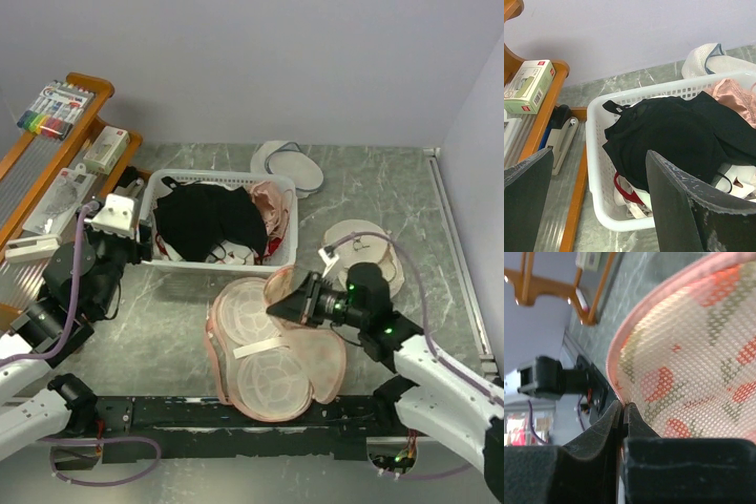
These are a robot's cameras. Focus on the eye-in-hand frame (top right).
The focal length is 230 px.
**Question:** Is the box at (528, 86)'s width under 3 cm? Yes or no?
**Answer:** No

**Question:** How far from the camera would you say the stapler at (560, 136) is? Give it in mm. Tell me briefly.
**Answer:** Seen from the camera, the stapler at (560, 136) lies at a depth of 477 mm.

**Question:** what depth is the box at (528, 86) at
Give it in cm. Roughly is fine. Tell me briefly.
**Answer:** Looking through the camera, the box at (528, 86) is about 38 cm away.

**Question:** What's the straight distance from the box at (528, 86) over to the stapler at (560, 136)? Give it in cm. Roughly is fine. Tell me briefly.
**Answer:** Going straight from the box at (528, 86) to the stapler at (560, 136) covers 13 cm.

